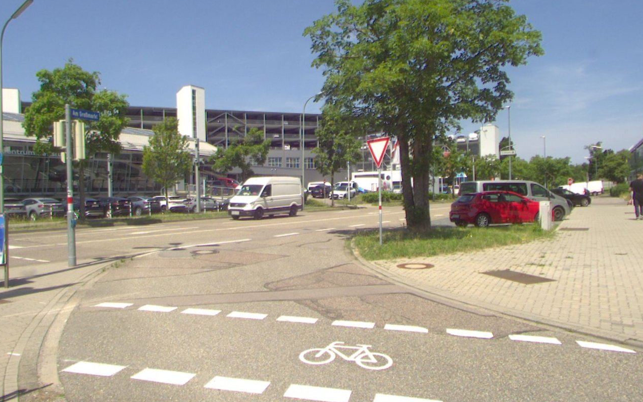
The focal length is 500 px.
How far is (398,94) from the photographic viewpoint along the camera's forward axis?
15884mm

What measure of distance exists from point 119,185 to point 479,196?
138 feet

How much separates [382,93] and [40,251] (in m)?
11.4

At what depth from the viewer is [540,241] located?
14.7m

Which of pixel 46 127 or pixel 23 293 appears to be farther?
pixel 46 127

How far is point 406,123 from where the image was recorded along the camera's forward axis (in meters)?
14.0

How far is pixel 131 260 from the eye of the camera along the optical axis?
11562 millimetres

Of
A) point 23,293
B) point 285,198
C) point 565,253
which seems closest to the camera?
point 23,293

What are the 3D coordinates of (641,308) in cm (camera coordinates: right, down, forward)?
(425, 138, 705)

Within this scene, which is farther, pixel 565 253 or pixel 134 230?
pixel 134 230

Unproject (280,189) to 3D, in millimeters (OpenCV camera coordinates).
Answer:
(-2689, -692, 31320)

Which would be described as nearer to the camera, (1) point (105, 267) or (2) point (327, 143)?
(1) point (105, 267)

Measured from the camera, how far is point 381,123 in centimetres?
1789

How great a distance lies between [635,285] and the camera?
842 centimetres

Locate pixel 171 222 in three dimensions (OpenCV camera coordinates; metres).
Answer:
(-8.41, 1.17, 27.05)

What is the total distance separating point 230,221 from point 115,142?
7.69 meters

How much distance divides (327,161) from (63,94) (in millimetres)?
24390

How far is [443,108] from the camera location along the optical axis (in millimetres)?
14024

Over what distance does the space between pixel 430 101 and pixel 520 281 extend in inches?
259

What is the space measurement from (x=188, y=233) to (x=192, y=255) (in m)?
7.68

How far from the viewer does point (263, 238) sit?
1791 centimetres

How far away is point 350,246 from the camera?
48.9 feet

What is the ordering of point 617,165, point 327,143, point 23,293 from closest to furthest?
point 23,293 → point 327,143 → point 617,165
